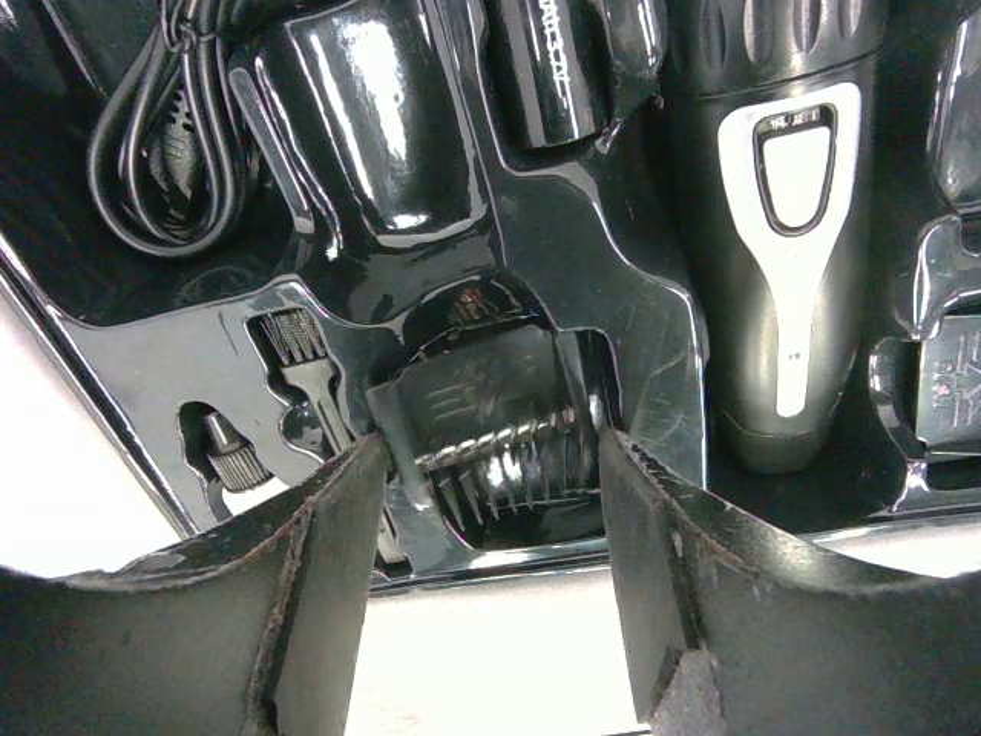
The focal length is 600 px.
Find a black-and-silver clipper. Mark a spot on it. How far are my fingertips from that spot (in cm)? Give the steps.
Where the fingertips would meet: pixel (492, 445), depth ≈ 14.9 cm
Black-and-silver clipper: pixel (771, 77), depth ≈ 10.3 cm
Forward = object depth - fingertip depth = 10.3 - 14.9 = -4.6 cm
Right of the fingertips ≈ 4.9 cm
Down from the fingertips ≈ -6.9 cm
Total distance = √(forward² + right² + down²) = √((-4.6)² + 4.9² + (-6.9)²) = 9.6 cm
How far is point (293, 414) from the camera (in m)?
0.14
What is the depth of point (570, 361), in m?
0.14
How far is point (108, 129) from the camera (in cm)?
13.4
